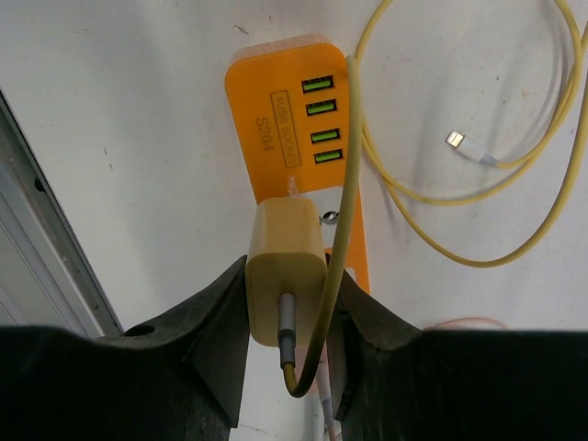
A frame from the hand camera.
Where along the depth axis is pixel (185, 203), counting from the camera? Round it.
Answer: 20 cm
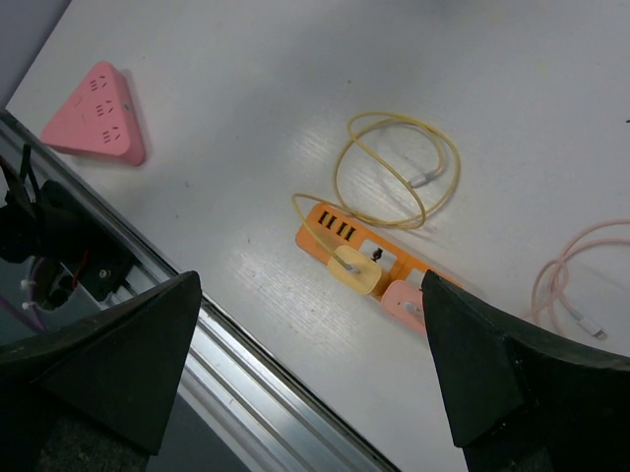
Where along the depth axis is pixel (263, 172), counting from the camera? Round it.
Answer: 43 cm
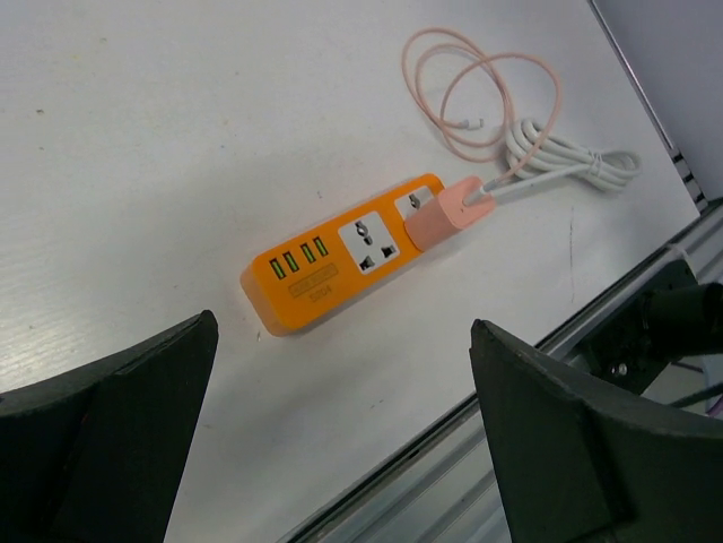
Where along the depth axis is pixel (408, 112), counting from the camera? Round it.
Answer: 37 cm
